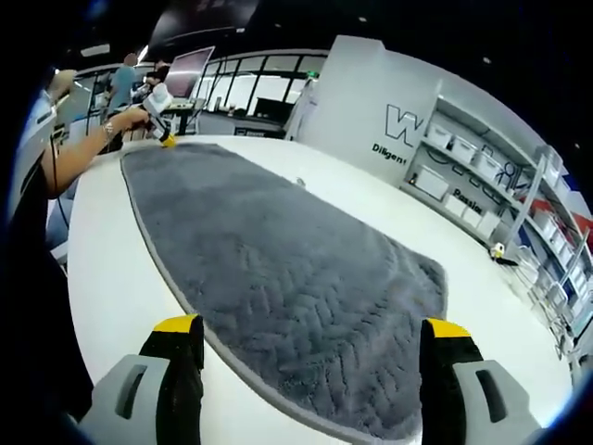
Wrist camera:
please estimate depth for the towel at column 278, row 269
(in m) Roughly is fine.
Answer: 0.2 meters
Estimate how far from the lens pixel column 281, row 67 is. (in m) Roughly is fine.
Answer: 3.1 meters
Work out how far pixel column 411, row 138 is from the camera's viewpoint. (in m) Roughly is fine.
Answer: 2.2 meters
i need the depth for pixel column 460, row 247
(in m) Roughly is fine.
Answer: 0.5 meters
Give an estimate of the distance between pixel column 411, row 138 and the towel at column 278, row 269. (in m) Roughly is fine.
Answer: 2.8 meters
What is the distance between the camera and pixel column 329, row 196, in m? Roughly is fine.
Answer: 0.5 meters
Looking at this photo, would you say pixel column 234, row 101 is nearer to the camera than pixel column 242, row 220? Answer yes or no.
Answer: no
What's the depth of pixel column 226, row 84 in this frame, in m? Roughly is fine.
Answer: 3.8 meters
